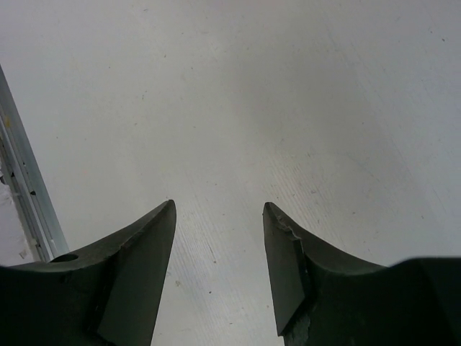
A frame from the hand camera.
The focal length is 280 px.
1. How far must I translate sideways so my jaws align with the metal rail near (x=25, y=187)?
left 25.0 centimetres
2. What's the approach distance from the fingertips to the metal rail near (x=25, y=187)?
12.6 centimetres
